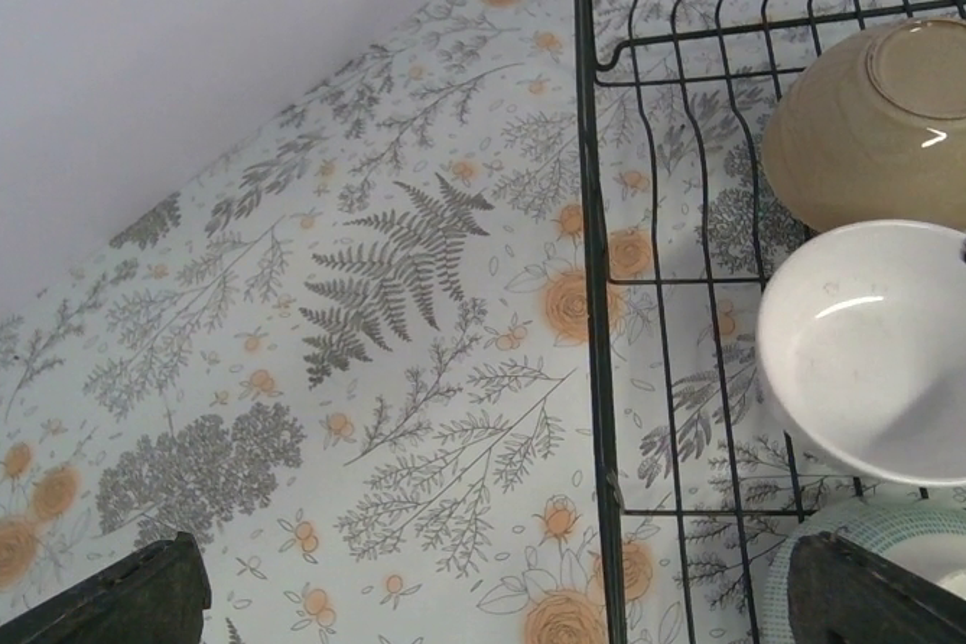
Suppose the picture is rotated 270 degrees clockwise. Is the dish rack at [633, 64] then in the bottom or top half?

top

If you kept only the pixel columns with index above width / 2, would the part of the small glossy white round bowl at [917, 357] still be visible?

yes

